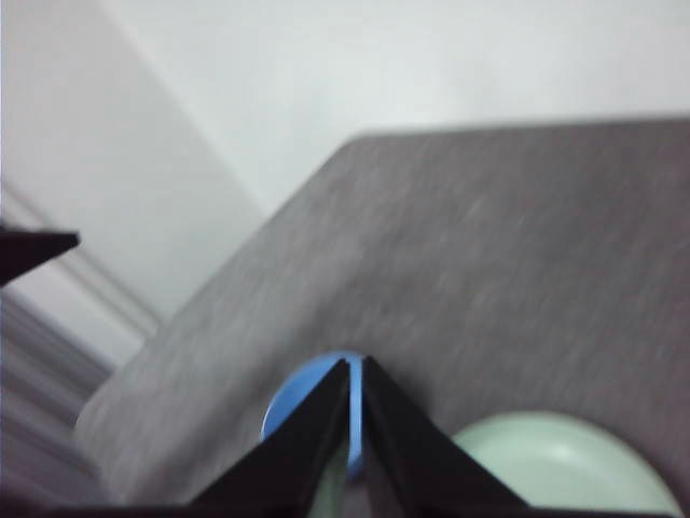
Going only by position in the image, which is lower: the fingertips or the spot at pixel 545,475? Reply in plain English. In the image, the spot at pixel 545,475 appears lower than the fingertips.
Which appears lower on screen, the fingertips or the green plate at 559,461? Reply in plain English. In the 2D image, the green plate at 559,461 appears lower than the fingertips.
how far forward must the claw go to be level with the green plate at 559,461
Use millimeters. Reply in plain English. In the gripper's forward direction, the gap from the tips to the green plate at 559,461 measures 205 millimeters.
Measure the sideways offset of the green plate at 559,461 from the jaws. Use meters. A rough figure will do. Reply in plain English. The lateral move that lines the hand up with the green plate at 559,461 is 0.17 meters to the right.
